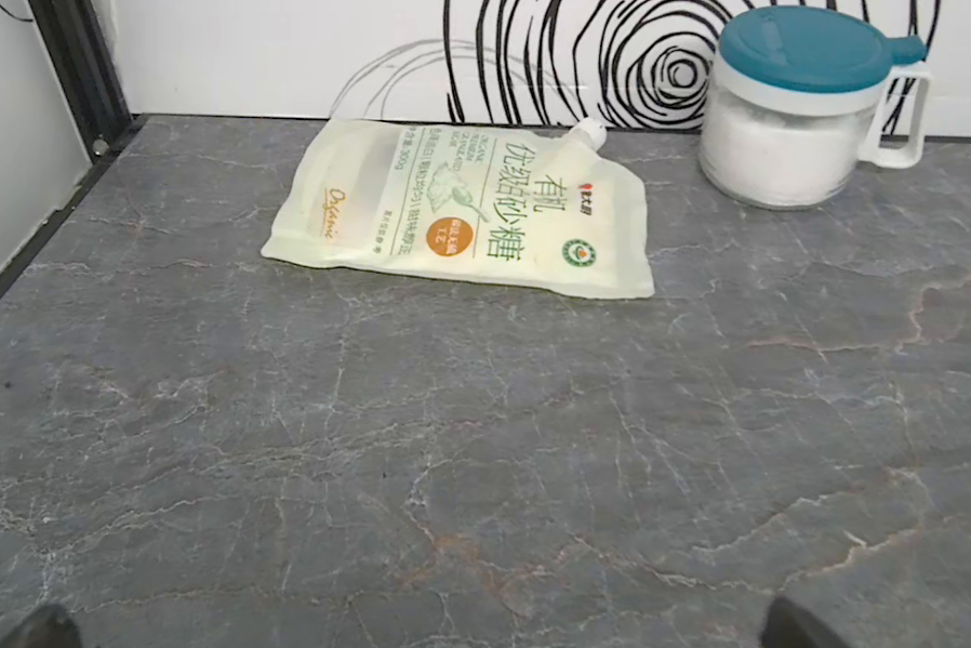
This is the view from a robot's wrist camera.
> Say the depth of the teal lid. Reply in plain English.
It's about 38 cm away.
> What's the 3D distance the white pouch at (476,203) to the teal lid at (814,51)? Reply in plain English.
About 19 cm apart.
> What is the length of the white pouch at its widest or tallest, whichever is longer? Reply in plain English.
Around 21 cm long.
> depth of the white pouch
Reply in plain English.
About 41 cm.
